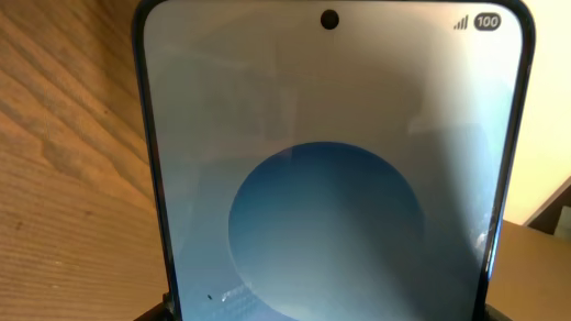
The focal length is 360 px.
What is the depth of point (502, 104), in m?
0.068
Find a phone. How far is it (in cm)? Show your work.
Pixel: (333, 108)
Edge pixels: (156, 197), (503, 197)
Size in the image = 503 − 156 = 347 px
Actual size ≈ 7.3 cm
Distance from the camera = focal length × actual size ÷ size in the image = 360 × 7.3 ÷ 347 = 7.6 cm
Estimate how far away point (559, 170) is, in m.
0.622
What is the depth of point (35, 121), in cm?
18.7
